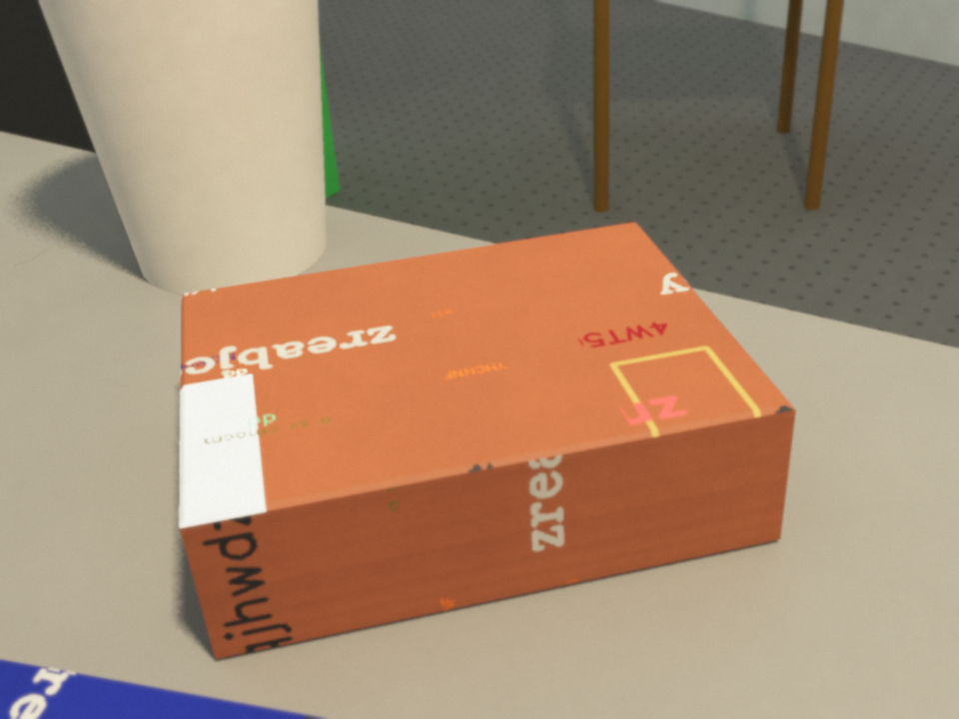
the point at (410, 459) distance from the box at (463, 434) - 1.0 centimeters
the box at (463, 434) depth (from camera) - 16.5 centimeters
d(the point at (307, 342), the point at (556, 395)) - 4.8 centimeters
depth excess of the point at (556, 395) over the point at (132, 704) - 5.1 centimeters
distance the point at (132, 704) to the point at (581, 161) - 214.3 centimeters
